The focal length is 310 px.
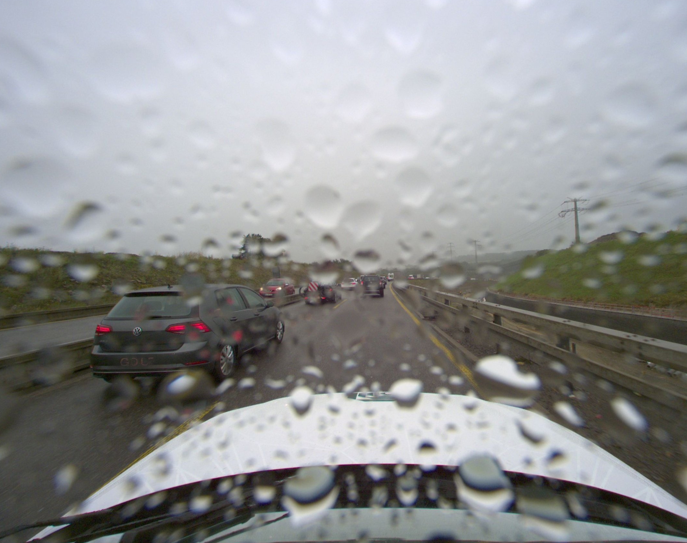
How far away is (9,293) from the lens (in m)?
18.8

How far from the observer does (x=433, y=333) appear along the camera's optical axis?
779 cm

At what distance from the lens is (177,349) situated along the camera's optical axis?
13.2ft

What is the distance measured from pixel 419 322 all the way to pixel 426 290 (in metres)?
3.05

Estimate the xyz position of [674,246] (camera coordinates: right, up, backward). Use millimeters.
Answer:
(73228, 5501, -63294)

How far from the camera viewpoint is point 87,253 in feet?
96.5

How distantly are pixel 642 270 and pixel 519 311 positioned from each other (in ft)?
268

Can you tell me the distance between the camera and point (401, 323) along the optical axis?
33.0ft

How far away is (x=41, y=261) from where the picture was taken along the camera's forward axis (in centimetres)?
2362

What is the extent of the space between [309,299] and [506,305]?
12.8m

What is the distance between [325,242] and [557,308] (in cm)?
7884

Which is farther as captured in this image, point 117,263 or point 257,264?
point 257,264

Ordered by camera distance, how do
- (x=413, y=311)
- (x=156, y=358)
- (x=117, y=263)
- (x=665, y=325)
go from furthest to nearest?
(x=665, y=325), (x=117, y=263), (x=413, y=311), (x=156, y=358)

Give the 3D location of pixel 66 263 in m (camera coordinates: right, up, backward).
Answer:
(-20.57, 0.55, -25.34)

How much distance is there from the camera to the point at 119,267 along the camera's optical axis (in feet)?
95.1

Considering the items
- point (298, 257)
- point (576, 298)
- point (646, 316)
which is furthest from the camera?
point (576, 298)

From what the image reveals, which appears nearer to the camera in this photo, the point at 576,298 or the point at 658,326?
the point at 658,326

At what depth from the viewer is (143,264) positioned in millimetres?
34078

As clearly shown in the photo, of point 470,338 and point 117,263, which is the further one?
point 117,263

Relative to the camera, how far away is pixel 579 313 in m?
63.0

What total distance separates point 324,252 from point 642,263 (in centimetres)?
7986

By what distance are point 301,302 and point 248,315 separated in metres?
14.8

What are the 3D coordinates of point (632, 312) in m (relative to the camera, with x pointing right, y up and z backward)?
(47.28, -6.55, -47.19)
